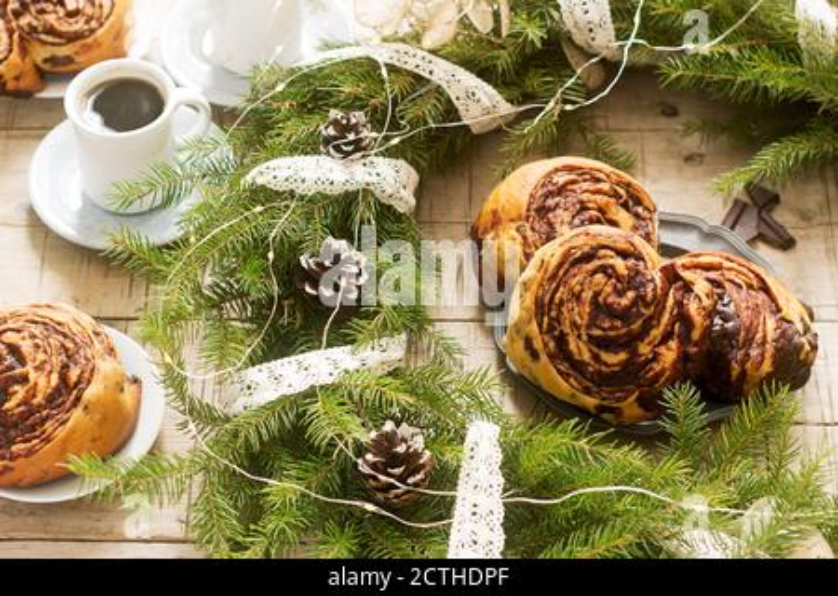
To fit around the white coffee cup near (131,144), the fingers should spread nine centimetres.
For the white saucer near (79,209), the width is twelve centimetres.
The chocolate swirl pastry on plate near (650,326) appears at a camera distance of one hundred thirty-eight centimetres.
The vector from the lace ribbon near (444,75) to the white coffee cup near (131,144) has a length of twenty-two centimetres.
